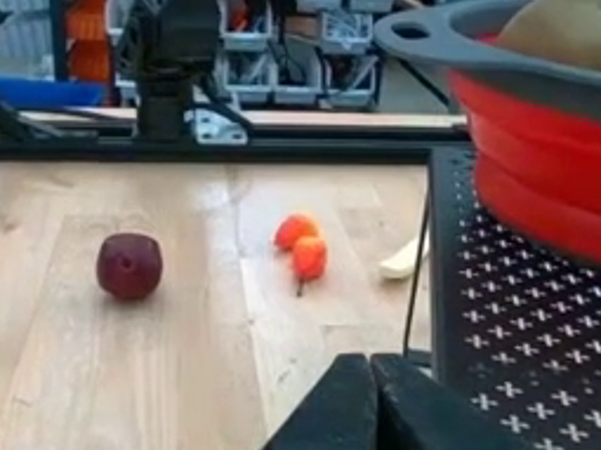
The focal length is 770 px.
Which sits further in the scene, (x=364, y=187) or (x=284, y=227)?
(x=364, y=187)

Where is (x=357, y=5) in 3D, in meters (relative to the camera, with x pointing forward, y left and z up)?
(2.356, -0.172, 0.668)

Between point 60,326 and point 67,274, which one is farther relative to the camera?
point 67,274

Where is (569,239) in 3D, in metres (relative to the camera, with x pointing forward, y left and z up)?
(0.285, -0.100, -0.006)

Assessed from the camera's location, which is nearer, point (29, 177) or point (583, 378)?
point (583, 378)

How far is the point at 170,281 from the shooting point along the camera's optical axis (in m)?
0.550

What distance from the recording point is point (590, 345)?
0.819 feet

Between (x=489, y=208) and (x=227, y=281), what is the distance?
271 mm

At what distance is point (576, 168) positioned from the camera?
265mm

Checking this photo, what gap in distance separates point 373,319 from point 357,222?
0.162 meters

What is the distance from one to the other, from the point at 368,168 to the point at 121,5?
1.987 m

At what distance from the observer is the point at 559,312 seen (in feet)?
0.878

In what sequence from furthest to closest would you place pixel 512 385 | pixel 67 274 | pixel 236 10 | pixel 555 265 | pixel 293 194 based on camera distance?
pixel 236 10, pixel 293 194, pixel 67 274, pixel 555 265, pixel 512 385

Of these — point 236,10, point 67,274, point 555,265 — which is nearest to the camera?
point 555,265

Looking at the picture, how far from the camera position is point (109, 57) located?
8.853ft

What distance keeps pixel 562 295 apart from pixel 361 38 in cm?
221.4

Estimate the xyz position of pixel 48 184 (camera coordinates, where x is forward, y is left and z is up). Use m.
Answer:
(0.701, 0.233, 0.036)

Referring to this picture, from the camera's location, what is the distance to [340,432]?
0.077 metres

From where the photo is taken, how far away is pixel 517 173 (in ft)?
0.953

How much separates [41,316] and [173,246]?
134 millimetres

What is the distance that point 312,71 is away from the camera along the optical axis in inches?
97.30

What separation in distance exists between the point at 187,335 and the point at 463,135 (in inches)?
19.06

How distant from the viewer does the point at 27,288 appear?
529 mm
